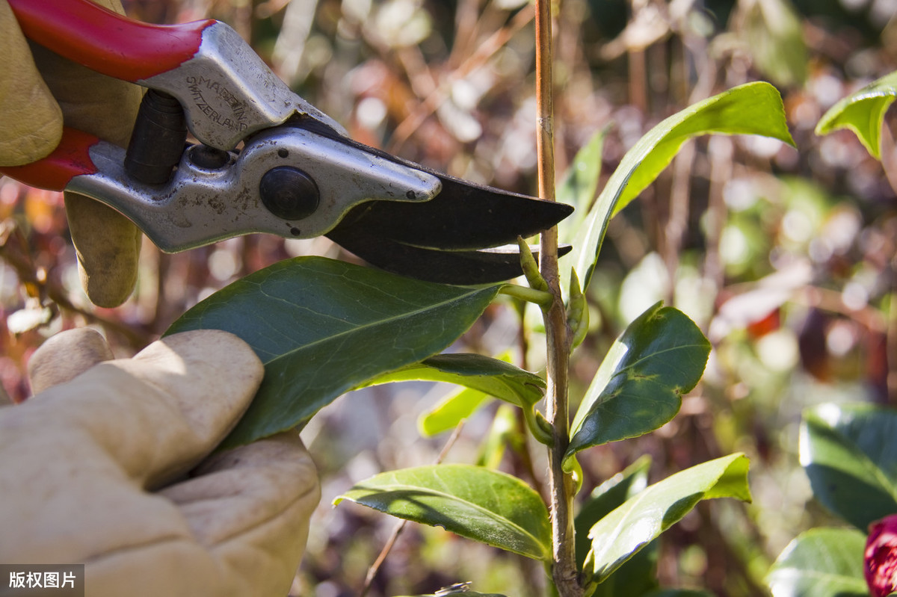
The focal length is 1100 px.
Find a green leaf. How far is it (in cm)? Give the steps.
Location: (330, 332)
Edges: (166, 332), (497, 292)
Apparent size = sqrt((497 - 166)^2 + (332 - 292)^2) = 333 px
Actual size ≈ 9.4 cm
Depth = focal length * actual size / apparent size = 1100 * 9.4 / 333 = 31.1 cm
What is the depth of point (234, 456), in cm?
28.4
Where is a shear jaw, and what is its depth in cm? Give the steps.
Location: (253, 190)
Edges: (67, 187), (439, 179)
Apparent size = sqrt((439 - 67)^2 + (187 - 179)^2) = 372 px
Actual size ≈ 11.2 cm
Depth = focal length * actual size / apparent size = 1100 * 11.2 / 372 = 33.1 cm
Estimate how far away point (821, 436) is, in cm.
41.7
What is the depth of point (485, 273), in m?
0.340
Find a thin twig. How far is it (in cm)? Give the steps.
Location: (404, 521)
Edges: (359, 595), (463, 421)
Apparent size = sqrt((463 - 359)^2 + (595 - 421)^2) = 203 px
Actual size ≈ 7.2 cm
Depth = focal length * actual size / apparent size = 1100 * 7.2 / 203 = 39.0 cm
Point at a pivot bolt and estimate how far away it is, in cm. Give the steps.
Location: (288, 193)
Edges: (261, 178), (317, 207)
Apparent size = sqrt((317 - 261)^2 + (207 - 178)^2) = 63 px
Actual size ≈ 1.8 cm
Depth = focal length * actual size / apparent size = 1100 * 1.8 / 63 = 31.4 cm
